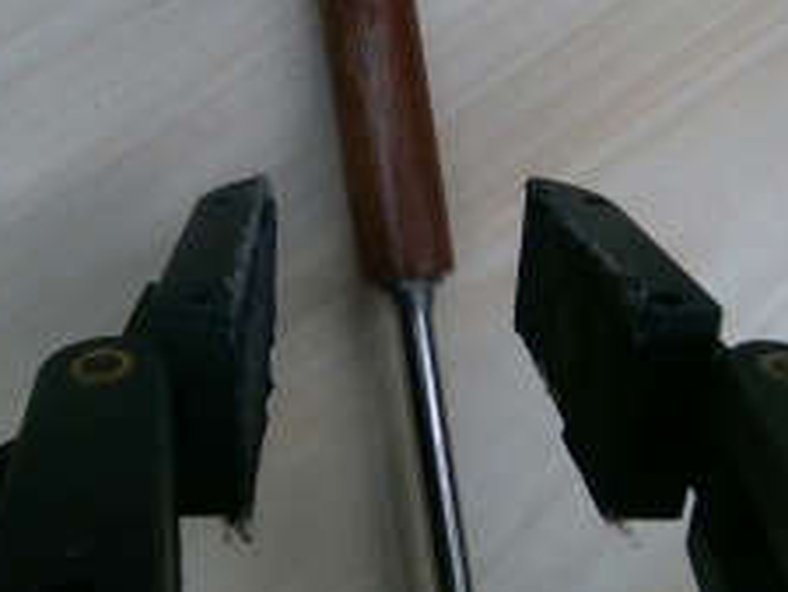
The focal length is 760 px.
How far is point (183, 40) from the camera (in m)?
0.15
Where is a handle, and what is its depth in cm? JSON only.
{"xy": [372, 36], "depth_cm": 13.9}
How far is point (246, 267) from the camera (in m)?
0.09
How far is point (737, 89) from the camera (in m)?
0.15
